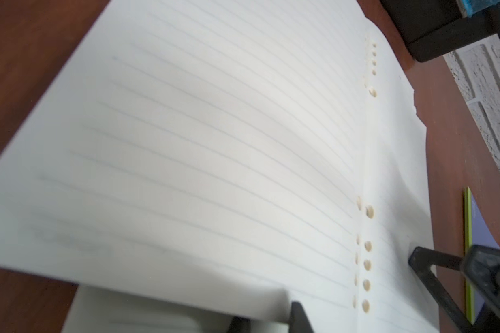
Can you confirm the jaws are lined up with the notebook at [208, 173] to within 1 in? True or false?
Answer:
False
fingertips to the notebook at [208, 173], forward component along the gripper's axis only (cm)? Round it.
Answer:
2 cm
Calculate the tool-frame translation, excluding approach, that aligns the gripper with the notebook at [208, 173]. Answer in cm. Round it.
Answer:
2 cm left, then 4 cm up
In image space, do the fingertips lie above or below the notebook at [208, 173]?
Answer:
Below
